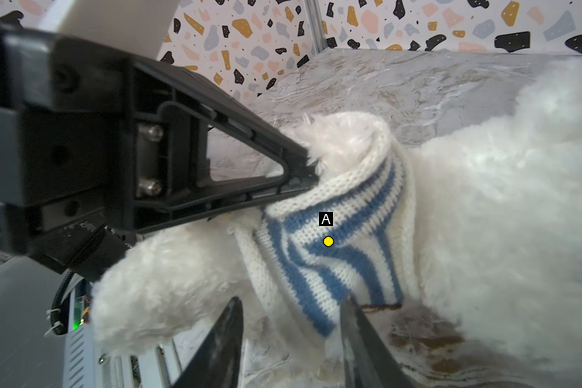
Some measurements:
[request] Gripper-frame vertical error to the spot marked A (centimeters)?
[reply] 1.7 centimeters up
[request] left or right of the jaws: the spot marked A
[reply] Right
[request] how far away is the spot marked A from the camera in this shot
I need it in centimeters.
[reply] ~10.1 centimeters
